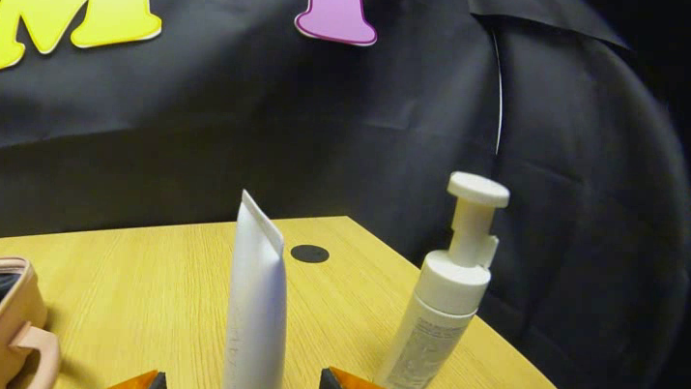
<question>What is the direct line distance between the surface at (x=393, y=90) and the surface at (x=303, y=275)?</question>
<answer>Measured point to point, the surface at (x=393, y=90) and the surface at (x=303, y=275) are 39.5 cm apart.</answer>
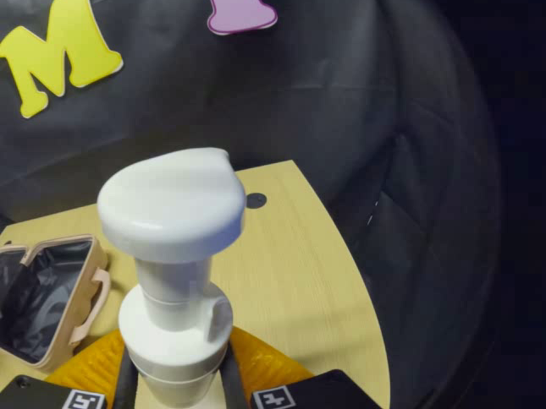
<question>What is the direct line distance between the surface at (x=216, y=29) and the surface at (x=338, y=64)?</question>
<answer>Measured point to point, the surface at (x=216, y=29) and the surface at (x=338, y=64) are 32.3 cm apart.</answer>
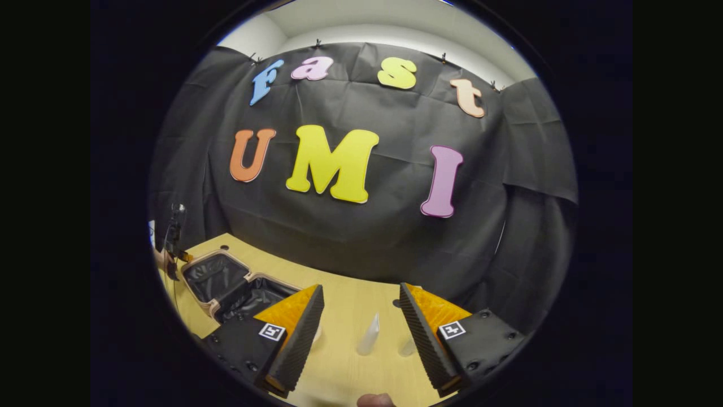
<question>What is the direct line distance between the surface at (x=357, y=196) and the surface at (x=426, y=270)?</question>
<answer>Measured point to point, the surface at (x=357, y=196) and the surface at (x=426, y=270) are 48.8 cm apart.</answer>
